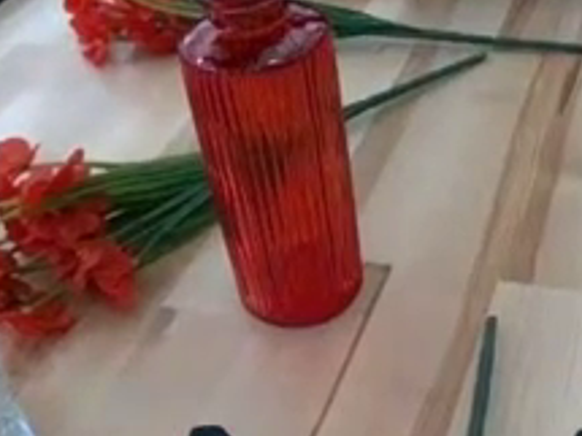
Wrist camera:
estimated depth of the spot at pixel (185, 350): 34.5 cm.
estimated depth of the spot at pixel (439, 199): 39.6 cm.
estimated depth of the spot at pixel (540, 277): 34.6 cm.
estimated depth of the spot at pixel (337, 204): 32.7 cm.
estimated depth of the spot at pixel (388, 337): 33.3 cm.
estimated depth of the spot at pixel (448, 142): 43.0 cm.
